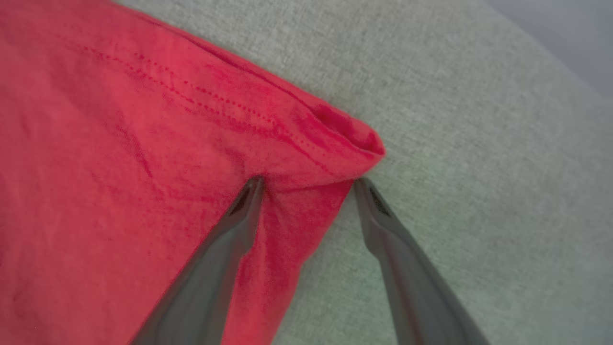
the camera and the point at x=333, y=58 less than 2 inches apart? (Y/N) N
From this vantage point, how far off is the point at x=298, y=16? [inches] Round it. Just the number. 4
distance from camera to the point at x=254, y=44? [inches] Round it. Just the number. 4
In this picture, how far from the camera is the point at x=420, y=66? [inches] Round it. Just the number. 4
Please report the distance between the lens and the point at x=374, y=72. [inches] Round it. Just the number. 4
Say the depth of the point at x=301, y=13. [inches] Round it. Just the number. 4
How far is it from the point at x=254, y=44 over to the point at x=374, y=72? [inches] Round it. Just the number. 2
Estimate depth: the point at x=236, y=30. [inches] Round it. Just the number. 4
